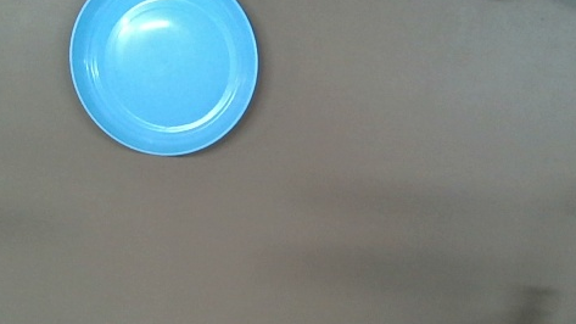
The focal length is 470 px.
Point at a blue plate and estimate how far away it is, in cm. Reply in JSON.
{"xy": [165, 52], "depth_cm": 51.2}
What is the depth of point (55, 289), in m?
0.579
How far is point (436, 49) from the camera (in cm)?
52.3
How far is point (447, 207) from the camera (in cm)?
56.4
